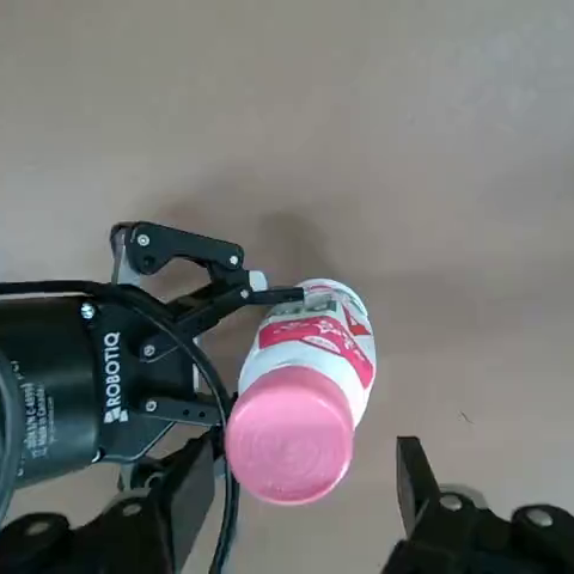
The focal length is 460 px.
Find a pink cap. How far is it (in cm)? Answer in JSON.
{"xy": [289, 433], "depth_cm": 14.2}
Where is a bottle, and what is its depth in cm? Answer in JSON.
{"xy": [309, 371], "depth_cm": 15.7}
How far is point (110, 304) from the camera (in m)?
0.197
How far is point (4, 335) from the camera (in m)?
0.161
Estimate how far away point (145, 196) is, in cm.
32.3
